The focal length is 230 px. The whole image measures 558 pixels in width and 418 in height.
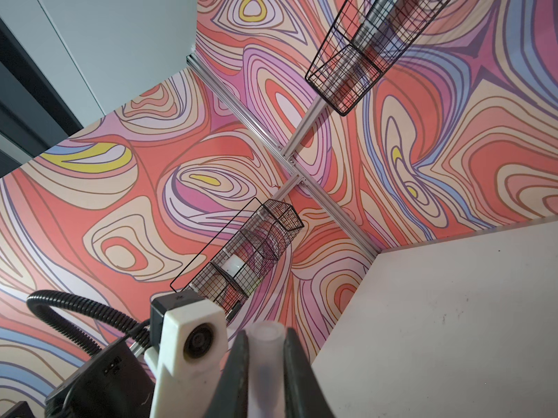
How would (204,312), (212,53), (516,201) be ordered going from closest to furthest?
(204,312), (516,201), (212,53)

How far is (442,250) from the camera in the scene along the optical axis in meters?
0.591

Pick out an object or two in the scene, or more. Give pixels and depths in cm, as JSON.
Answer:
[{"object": "pale translucent pen cap", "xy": [264, 358], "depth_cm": 7.7}]

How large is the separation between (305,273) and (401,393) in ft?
1.329

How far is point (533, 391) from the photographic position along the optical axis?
0.294 m

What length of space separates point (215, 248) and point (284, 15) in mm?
606

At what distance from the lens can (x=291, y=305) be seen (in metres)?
0.738

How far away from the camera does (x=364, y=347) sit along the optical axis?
21.43 inches

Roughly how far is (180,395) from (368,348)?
50.7cm

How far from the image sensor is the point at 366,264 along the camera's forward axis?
0.856 metres

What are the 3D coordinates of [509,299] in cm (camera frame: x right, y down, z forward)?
(35.5, 13.2, 39.1)

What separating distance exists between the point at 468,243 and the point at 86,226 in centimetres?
95.4

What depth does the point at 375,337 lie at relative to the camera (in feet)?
1.775

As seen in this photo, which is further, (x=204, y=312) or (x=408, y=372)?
(x=408, y=372)

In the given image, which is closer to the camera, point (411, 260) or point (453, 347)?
point (453, 347)

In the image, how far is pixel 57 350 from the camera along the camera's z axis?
20.91 inches

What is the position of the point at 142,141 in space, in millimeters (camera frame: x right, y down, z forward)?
(-447, -207, 733)

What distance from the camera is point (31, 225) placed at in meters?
0.576
